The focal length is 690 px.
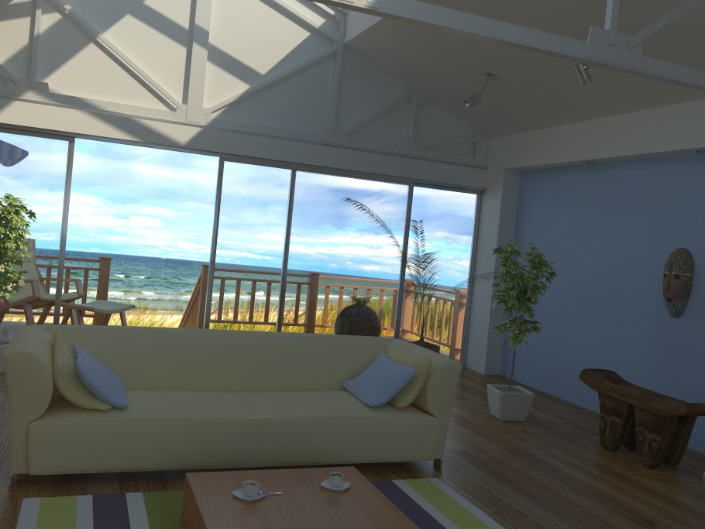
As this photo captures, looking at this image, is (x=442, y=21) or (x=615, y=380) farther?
(x=615, y=380)

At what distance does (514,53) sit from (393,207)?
2.22m

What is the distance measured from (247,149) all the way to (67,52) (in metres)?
1.76

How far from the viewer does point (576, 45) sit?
3.15m

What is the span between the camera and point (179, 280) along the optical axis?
1292 cm

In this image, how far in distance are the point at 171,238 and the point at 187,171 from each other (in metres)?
1.28

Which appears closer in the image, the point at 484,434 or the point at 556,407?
the point at 484,434

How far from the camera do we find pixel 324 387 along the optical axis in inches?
172

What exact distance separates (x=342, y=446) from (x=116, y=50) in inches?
167

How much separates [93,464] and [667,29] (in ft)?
13.8

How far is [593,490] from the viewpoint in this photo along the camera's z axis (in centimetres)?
394

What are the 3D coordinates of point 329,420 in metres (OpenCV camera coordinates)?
(-0.12, 0.84, 3.74)

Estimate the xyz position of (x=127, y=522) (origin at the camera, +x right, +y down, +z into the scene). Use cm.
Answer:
(-96, 110, 295)

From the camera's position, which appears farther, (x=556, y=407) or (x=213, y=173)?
(x=213, y=173)

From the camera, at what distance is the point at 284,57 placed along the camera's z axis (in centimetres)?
672

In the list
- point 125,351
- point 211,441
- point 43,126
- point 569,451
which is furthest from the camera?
point 43,126

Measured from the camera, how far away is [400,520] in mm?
2733

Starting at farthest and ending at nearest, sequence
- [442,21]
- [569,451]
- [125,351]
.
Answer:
1. [569,451]
2. [125,351]
3. [442,21]

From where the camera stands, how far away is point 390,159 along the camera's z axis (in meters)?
7.09

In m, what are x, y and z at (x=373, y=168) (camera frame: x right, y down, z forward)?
(0.22, -0.99, 7.03)

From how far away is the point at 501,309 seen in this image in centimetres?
735

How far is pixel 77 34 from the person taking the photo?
604cm

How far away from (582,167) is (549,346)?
68.5 inches
